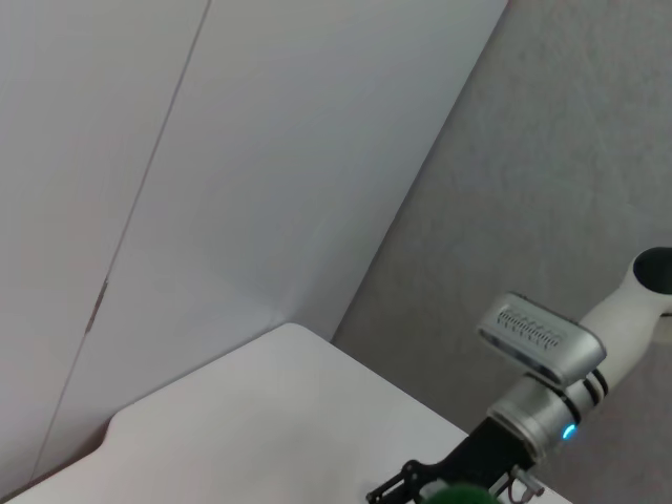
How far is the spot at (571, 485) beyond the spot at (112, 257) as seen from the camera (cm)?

66.5

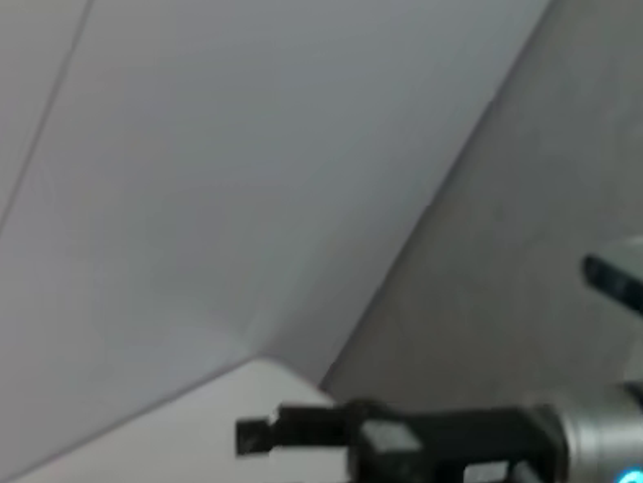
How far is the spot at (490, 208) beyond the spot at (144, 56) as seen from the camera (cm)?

68.8

